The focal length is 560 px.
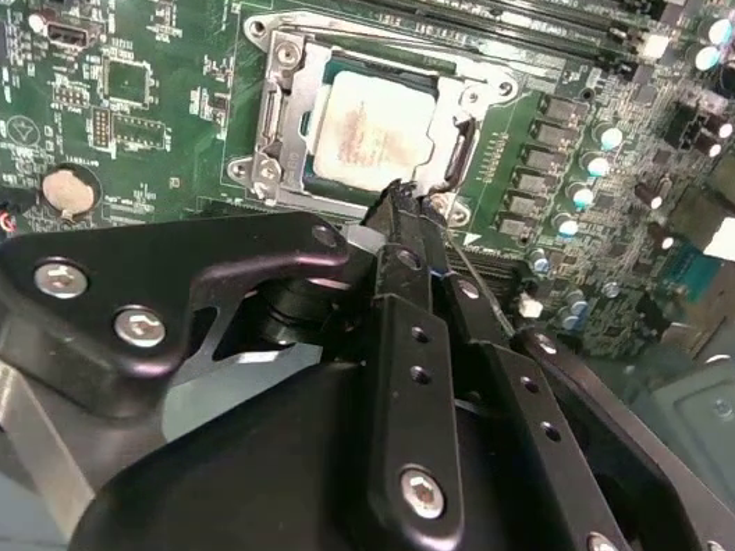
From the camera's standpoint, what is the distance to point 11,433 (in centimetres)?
7.1

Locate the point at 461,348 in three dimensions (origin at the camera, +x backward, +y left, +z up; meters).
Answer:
(-0.106, -0.018, -0.014)

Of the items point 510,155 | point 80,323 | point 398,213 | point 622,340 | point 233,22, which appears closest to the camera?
point 80,323

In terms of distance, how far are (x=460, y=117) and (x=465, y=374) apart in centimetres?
13.3

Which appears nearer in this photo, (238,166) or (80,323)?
(80,323)

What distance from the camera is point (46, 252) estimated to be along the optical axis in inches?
2.84

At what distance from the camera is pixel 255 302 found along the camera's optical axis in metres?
0.107

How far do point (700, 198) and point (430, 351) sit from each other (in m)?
0.188

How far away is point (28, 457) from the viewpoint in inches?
2.72

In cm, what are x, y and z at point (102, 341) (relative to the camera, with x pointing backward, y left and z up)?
(-6.5, 3.1, -0.8)

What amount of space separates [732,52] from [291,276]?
7.74 inches

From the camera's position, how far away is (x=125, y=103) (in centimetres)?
20.7

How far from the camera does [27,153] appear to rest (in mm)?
217

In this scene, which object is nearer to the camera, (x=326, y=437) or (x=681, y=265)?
(x=326, y=437)

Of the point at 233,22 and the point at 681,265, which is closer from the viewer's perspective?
the point at 233,22

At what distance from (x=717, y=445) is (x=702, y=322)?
0.061 metres

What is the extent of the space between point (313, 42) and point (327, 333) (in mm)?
123

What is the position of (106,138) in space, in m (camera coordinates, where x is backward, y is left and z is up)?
(-0.214, 0.103, 0.054)

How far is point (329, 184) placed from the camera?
22.3 cm

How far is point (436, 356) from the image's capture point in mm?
89

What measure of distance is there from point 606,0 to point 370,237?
0.130 meters

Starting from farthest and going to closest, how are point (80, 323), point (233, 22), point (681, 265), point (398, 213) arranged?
point (681, 265)
point (233, 22)
point (398, 213)
point (80, 323)

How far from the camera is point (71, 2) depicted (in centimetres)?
18.5
